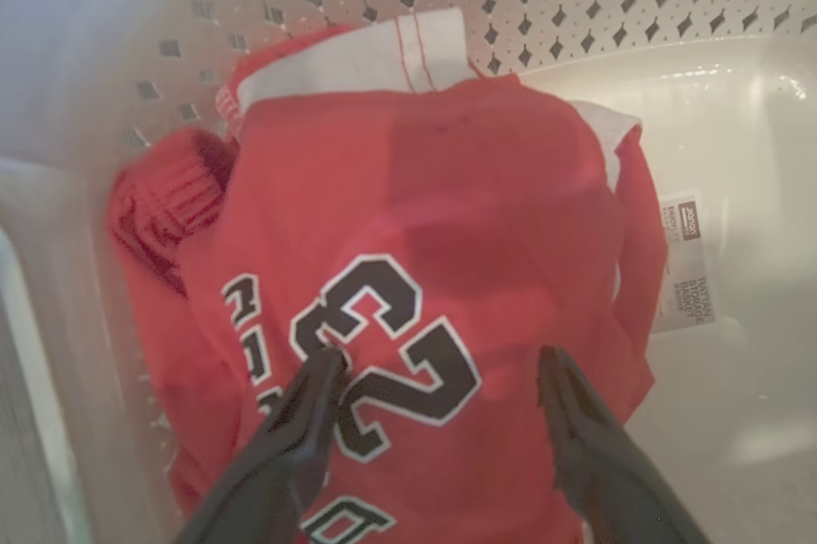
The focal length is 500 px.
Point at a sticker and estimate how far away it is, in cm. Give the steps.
Location: (688, 276)
Endpoints: (667, 196), (684, 327)
Size in pixels = √((684 - 667)² + (327 - 196)²) = 132 px
Physical size ≈ 6.0 cm
Depth = focal length × physical size / size in pixels = 500 × 6.0 / 132 = 22.7 cm
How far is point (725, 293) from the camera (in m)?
0.225
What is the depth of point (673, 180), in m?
0.222
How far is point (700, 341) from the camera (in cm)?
22.7
